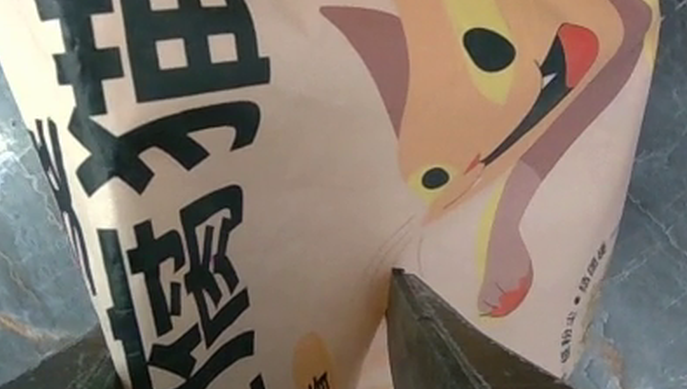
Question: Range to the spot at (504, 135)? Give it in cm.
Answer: ~14 cm

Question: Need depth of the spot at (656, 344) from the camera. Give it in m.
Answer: ~0.27 m

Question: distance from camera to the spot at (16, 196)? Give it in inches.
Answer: ~12 in

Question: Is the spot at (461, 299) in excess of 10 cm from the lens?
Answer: yes

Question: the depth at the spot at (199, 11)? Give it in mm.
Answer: ~88 mm

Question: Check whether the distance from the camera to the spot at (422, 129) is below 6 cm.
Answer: no

